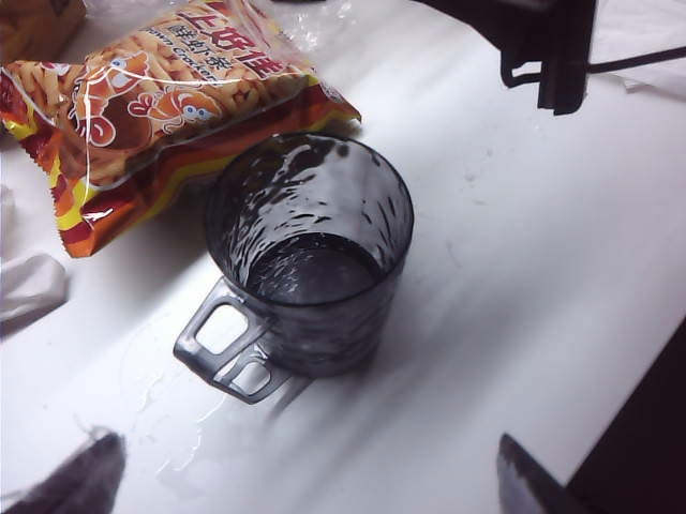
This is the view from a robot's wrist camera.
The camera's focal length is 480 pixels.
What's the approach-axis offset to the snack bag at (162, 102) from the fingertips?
About 7.2 in.
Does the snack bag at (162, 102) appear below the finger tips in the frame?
No.
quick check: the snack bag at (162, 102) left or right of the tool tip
Left.
